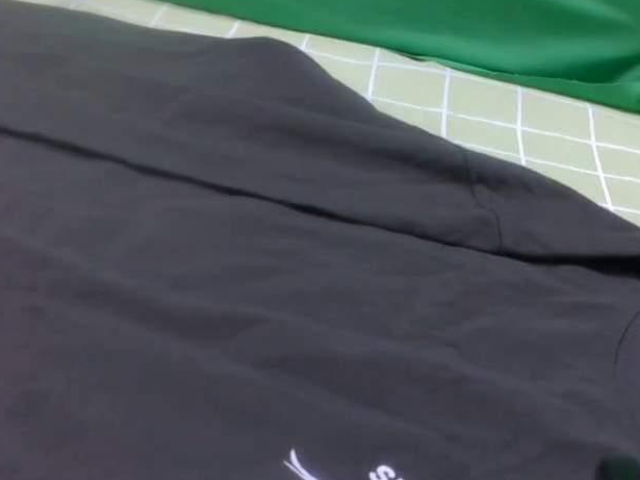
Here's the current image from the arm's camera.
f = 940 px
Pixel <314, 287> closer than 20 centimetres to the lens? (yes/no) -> no
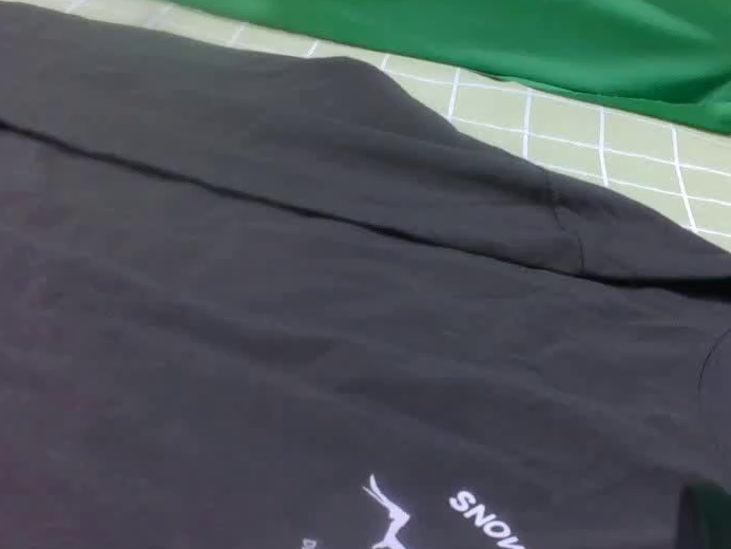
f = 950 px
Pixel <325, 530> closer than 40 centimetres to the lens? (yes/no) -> yes
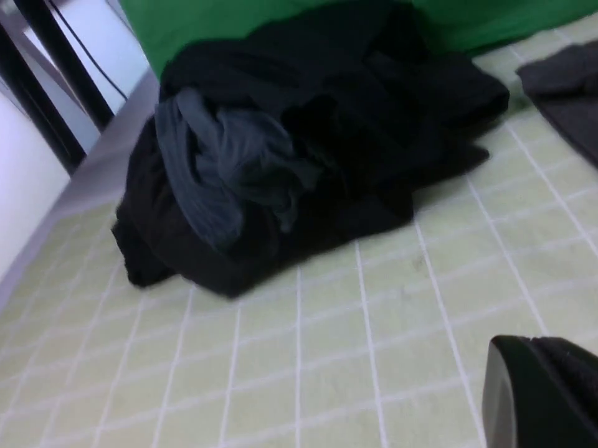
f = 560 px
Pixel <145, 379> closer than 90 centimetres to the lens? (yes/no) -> yes
